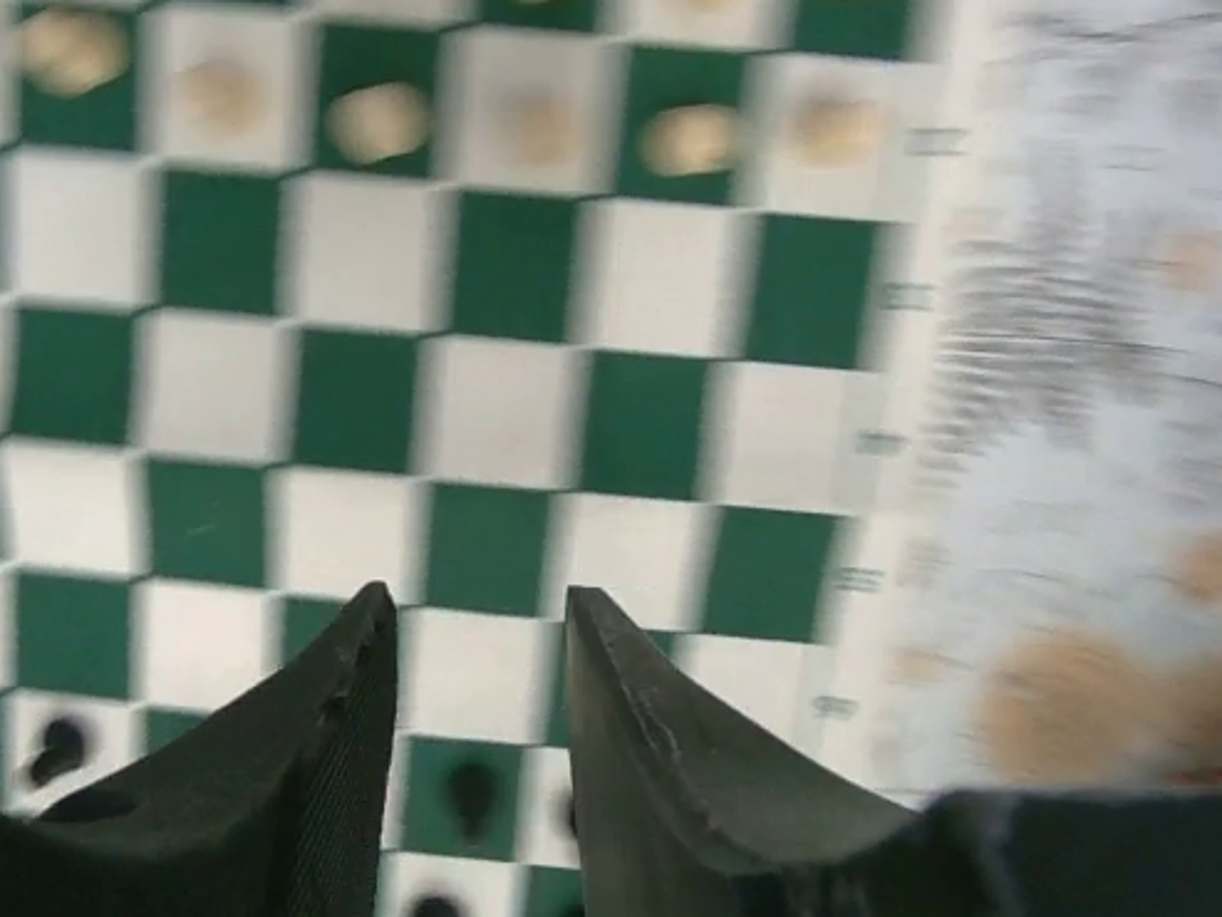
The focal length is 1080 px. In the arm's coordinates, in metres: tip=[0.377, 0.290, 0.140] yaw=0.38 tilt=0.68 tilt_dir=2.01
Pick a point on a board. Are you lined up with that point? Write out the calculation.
Board: pixel (204, 350)
Spot straight below the gripper: (512, 454)
Offset right in the picture ≈ -0.079 m
Offset up in the picture ≈ 0.026 m
Picture right, in the arm's axes = (cos(yaw), sin(yaw)) = (cos(0.38), sin(0.38)) = (0.929, 0.371)
Picture up, in the arm's axes = (-sin(yaw), cos(yaw)) = (-0.371, 0.929)
Move = offset right × picture right + offset up × picture up = -0.079 × (0.929, 0.371) + 0.026 × (-0.371, 0.929) = (-0.083, -0.005) m
Target = tip + move = (0.377, 0.290) + (-0.083, -0.005) = (0.294, 0.285) m
Length of the move = √((-0.083)² + (-0.005)²) = 0.083 m
Lined up (within 0.02 m)? 0.083 ≥ 0.02, so no
